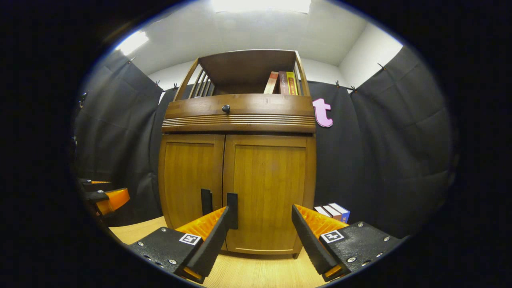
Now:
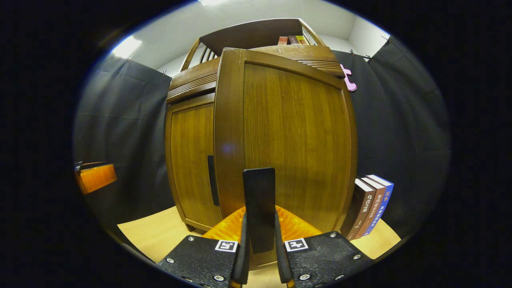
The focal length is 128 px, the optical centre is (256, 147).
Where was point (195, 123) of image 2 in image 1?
[188, 158]
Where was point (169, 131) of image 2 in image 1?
[164, 159]
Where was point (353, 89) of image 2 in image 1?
[329, 124]
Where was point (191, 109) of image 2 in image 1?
[185, 144]
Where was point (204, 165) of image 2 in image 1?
[195, 193]
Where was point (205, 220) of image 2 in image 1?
hidden
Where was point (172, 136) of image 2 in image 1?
[166, 164]
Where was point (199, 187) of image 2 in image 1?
[189, 208]
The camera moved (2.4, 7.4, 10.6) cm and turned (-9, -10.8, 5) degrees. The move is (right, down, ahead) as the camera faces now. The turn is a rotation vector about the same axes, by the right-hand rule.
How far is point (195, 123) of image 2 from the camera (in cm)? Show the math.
Same point in image 1: (188, 158)
Lens distortion: too large to triangulate
Depth ≈ 34.1 cm
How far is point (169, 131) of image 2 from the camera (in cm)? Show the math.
Same point in image 1: (164, 159)
Lens distortion: too large to triangulate
Depth ≈ 36.8 cm
